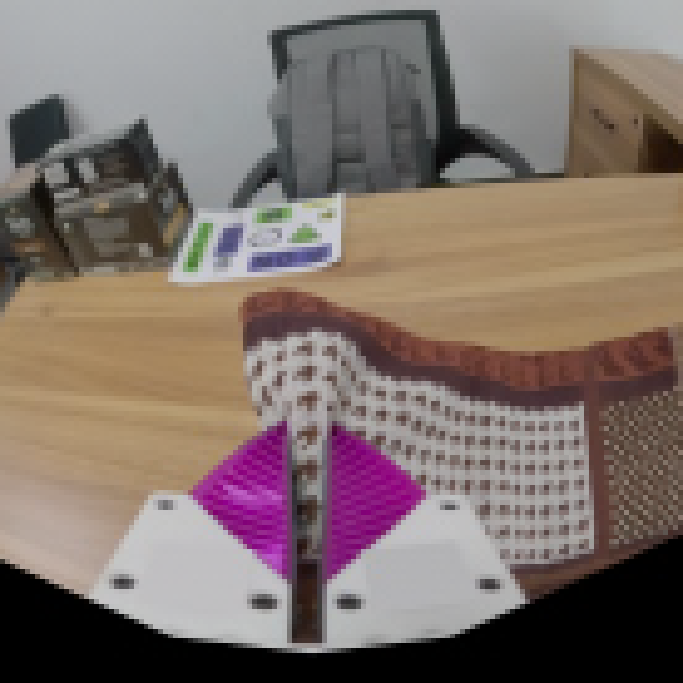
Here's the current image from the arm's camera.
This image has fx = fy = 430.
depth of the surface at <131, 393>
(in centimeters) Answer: 35.9 centimeters
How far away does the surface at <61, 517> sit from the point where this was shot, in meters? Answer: 0.277 meters
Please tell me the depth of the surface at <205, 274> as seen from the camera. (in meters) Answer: 0.455 meters
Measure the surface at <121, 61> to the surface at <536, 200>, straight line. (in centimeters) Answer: 158.0 centimeters
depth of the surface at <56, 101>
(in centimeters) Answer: 125.9 centimeters
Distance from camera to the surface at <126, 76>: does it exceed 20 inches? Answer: yes
